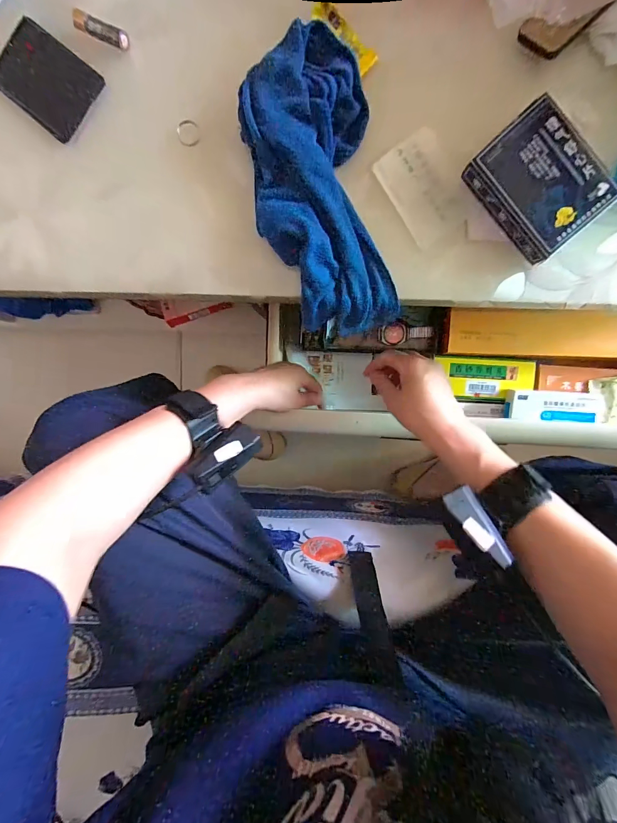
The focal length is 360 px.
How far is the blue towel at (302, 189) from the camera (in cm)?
30.6
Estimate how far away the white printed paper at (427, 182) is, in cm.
31.3
